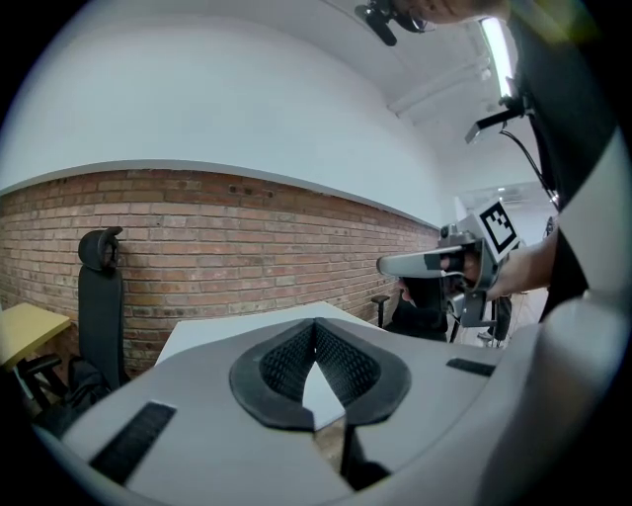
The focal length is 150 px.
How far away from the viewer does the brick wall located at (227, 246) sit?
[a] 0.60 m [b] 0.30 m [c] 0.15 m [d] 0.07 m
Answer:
a
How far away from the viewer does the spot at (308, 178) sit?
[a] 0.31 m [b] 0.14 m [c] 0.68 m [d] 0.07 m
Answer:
c
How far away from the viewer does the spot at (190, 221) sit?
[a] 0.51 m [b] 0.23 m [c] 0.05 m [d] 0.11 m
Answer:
a
